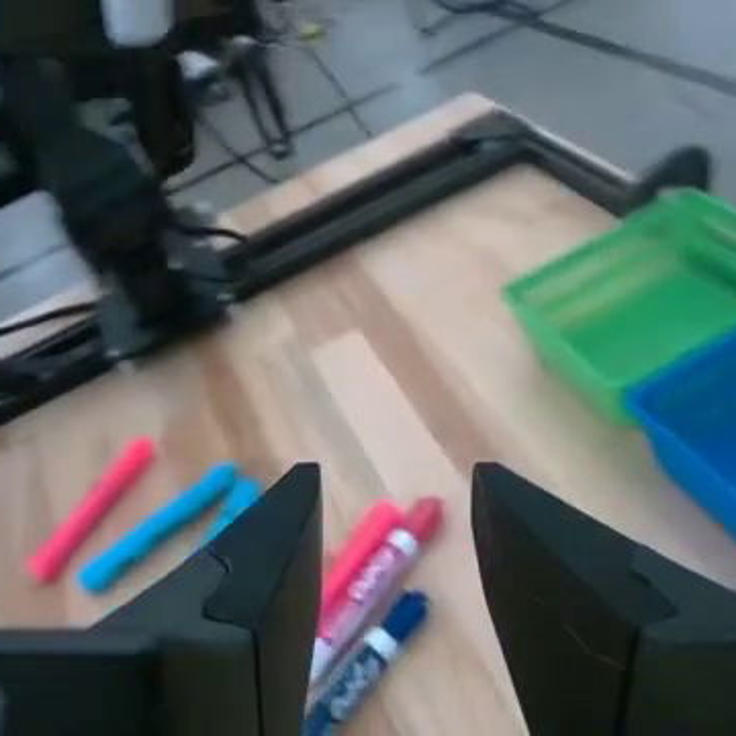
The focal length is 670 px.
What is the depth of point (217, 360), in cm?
56.3
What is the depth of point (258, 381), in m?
0.527
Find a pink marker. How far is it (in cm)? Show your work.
Position in the image: (93, 508)
Edges: (35, 578), (150, 438)
Size in pixels = √((150 − 35)² + (578 − 438)²) = 181 px
Real size ≈ 12.2 cm
Distance from the camera = focal length × real size ÷ size in pixels = 670 × 12.2 ÷ 181 = 45.2 cm
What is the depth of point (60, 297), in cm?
71.7
